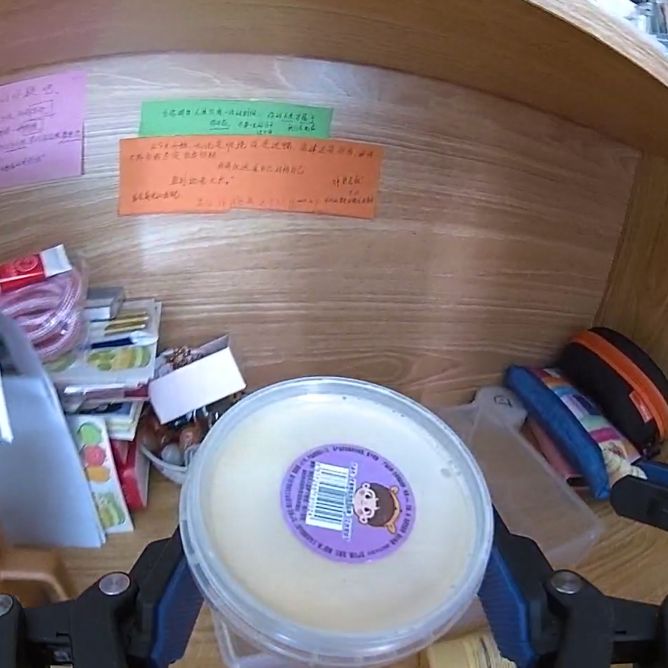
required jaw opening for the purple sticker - 1.1 inches
